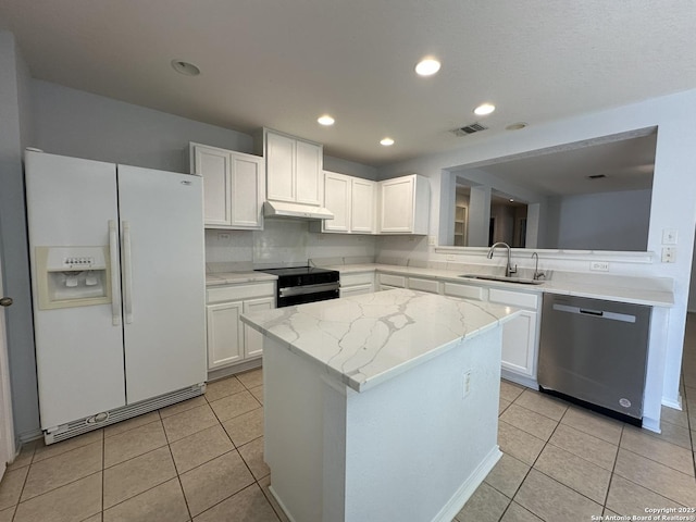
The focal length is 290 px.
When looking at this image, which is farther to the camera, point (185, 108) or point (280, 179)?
point (280, 179)

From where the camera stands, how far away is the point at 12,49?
162cm

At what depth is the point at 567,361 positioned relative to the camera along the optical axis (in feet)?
7.30

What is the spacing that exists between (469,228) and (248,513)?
15.0 ft

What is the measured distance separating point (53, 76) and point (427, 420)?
3247mm

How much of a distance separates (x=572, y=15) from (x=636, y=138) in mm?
2140

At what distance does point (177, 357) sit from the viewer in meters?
2.17

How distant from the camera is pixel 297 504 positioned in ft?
4.09

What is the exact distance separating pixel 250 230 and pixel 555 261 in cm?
308

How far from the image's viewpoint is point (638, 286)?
7.55 ft

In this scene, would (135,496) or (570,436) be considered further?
(570,436)

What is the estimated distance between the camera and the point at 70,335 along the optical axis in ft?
5.80

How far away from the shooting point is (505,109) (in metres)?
2.41

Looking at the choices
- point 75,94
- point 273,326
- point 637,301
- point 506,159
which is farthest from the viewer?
point 506,159

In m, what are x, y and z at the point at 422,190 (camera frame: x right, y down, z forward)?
(0.98, -0.92, 3.74)

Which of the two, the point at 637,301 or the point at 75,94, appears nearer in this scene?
the point at 637,301

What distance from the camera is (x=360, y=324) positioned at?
1.29 m

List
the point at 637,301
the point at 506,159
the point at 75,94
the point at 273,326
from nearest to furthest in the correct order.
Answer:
the point at 273,326
the point at 637,301
the point at 75,94
the point at 506,159

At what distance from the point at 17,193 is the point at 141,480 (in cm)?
179

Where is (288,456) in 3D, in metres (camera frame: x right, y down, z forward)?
(-0.26, 0.87, 1.27)

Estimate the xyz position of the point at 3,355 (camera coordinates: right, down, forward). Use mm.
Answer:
(-1906, 521, 1581)

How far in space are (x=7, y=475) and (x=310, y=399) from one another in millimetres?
1837

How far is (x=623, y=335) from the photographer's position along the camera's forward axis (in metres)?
1.97
